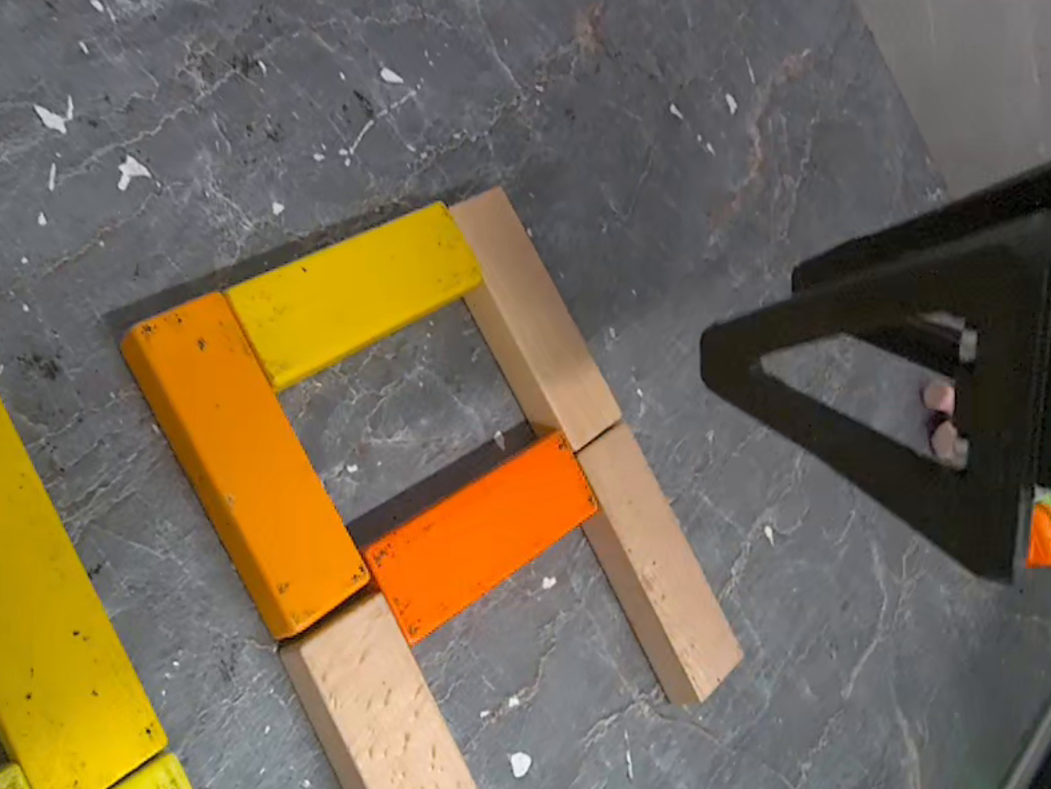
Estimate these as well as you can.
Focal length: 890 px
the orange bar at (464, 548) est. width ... 2.9 centimeters
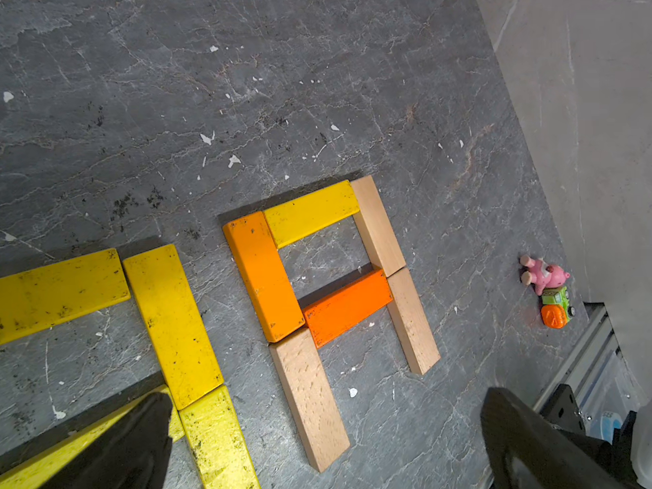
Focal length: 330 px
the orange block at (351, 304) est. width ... 3.1 centimeters
